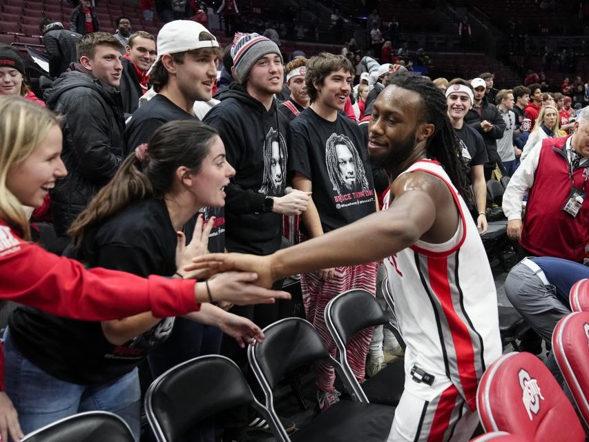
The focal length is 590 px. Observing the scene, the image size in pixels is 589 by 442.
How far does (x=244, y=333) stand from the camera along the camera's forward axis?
2122mm

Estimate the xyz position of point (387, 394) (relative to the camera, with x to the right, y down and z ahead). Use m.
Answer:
(0.43, 0.80, 2.72)

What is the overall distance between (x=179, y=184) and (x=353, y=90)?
8.20 metres

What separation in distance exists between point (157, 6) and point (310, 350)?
1262 centimetres

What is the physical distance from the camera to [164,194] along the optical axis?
198 cm

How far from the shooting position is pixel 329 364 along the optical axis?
3.07m

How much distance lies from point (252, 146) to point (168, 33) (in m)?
0.66

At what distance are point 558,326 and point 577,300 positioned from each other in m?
0.44

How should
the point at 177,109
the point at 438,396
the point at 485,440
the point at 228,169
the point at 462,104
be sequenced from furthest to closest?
the point at 462,104 → the point at 177,109 → the point at 228,169 → the point at 438,396 → the point at 485,440

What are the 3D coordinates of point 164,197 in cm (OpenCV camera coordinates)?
(-44, -8, 198)

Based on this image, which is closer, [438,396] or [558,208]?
[438,396]

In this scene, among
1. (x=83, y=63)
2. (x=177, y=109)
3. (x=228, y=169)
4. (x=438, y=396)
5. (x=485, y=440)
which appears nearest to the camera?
(x=485, y=440)

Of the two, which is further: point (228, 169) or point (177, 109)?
point (177, 109)

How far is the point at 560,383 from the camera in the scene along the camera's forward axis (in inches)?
123

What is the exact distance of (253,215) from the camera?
2956mm

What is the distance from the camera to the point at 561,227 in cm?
383

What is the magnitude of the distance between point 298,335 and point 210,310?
64 cm

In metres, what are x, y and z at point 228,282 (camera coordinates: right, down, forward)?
(-0.18, 0.17, 1.57)

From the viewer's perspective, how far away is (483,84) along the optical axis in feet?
23.2

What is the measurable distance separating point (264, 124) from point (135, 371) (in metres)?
1.47

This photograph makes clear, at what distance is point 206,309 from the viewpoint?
2078 mm

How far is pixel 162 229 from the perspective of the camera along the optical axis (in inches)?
72.6
